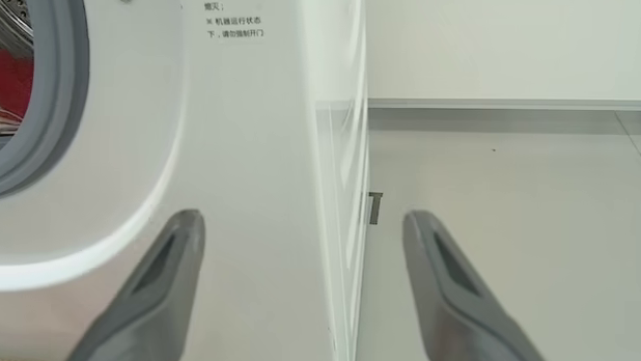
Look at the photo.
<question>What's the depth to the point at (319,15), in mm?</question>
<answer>263 mm</answer>
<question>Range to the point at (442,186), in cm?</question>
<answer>81.0 cm</answer>
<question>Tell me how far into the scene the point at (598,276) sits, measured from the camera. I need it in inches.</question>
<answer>25.1 in</answer>
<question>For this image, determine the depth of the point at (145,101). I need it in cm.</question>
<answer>28.3 cm</answer>
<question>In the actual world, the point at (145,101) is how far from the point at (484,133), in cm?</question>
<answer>75.6 cm</answer>
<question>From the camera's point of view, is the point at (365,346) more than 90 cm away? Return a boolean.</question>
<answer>False</answer>
